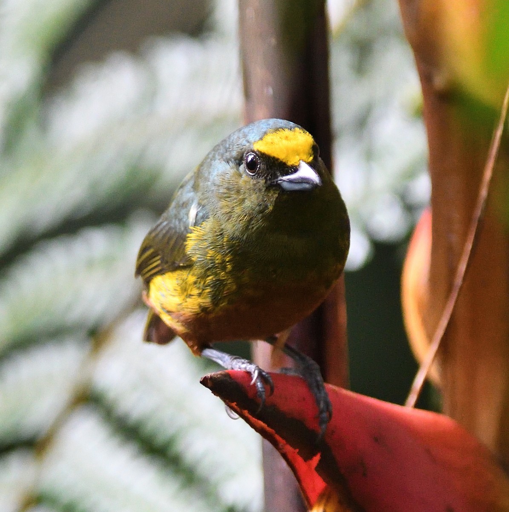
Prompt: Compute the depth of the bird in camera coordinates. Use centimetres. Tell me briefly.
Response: Measured from the camera, the bird is 27.0 cm away.

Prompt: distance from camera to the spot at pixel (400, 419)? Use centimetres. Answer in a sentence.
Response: From the lens, the spot at pixel (400, 419) is about 22.0 cm away.

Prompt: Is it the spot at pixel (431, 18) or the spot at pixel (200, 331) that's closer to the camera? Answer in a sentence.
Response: Looking at the spot at pixel (431, 18) and the spot at pixel (200, 331), the camera sits closer to the spot at pixel (431, 18).

